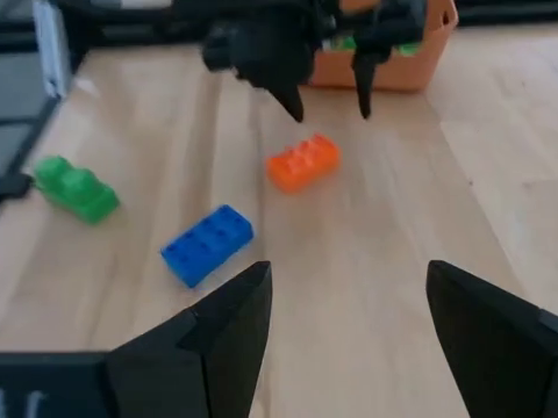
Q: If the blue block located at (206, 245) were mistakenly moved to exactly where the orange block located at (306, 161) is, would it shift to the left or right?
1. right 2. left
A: 1
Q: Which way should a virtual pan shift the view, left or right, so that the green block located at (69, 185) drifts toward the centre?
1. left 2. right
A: 1
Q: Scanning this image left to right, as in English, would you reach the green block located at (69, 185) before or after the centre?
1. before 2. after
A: 1
